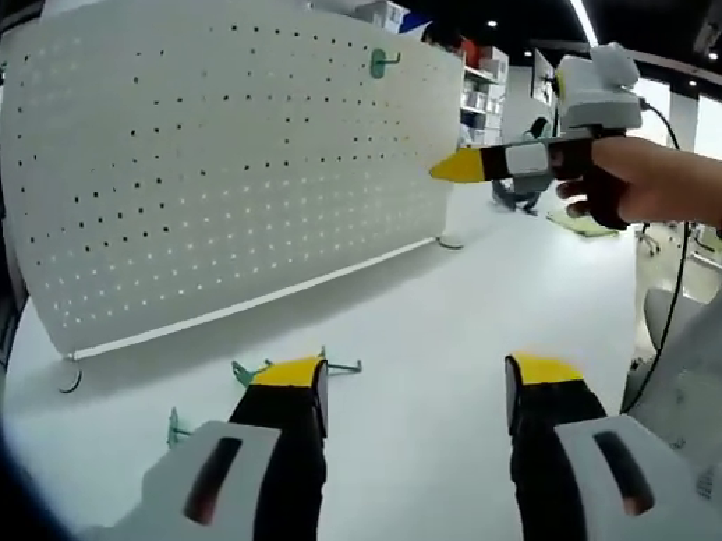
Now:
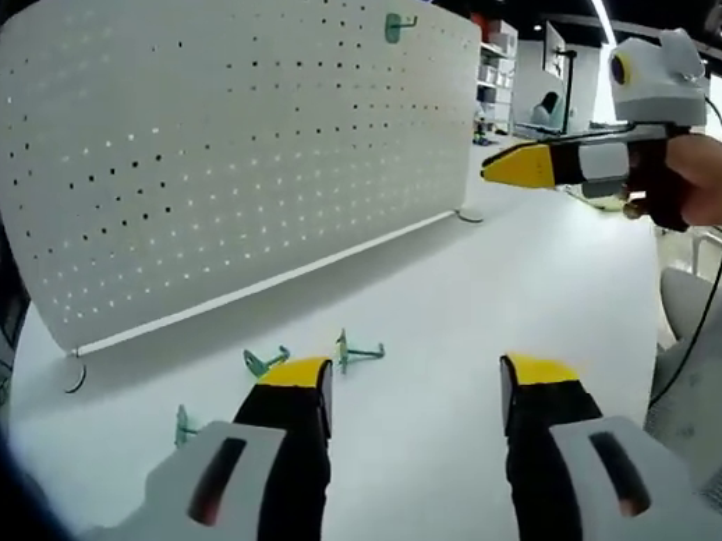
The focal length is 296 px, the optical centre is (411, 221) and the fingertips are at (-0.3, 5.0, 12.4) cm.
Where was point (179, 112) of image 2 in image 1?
[174, 139]
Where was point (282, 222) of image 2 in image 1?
[269, 245]
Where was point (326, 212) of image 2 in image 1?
[311, 237]
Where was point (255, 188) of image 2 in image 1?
[246, 213]
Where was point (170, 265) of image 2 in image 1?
[166, 280]
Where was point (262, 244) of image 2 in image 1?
[251, 265]
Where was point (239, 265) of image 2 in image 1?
[229, 284]
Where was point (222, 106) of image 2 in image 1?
[215, 135]
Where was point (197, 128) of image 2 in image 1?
[192, 155]
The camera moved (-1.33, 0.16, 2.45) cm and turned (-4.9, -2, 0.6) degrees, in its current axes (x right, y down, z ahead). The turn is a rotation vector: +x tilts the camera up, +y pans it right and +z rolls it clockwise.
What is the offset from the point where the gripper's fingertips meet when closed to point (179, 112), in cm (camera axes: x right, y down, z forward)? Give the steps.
In image 1: (174, 139)
Lens distortion: too large to triangulate
Depth by eye ≈ 19.3 cm
Right of the camera ≈ -21.2 cm
Down from the camera ≈ -9.9 cm
From the fingertips = (right, down, depth) − fingertips = (-21.2, -9.9, 19.3) − (-0.3, 5.0, 12.4) = (-20.9, -14.9, 6.9) cm
Between the fingers? no
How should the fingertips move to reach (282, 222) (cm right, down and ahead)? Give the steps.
In image 1: (269, 245)
Lens distortion: small
Corrected for the turn = (269, 245) rotated by (4.9, 2, -0.6) degrees = (282, 221)
Parallax in y = 221 − 222 = -1 px, too small to triangulate
Depth by eye ≈ 32.1 cm
Right of the camera ≈ -15.0 cm
Down from the camera ≈ 0.1 cm
From the fingertips = (right, down, depth) − fingertips = (-15.0, 0.1, 32.1) − (-0.3, 5.0, 12.4) = (-14.7, -4.9, 19.7) cm
Between the fingers? no
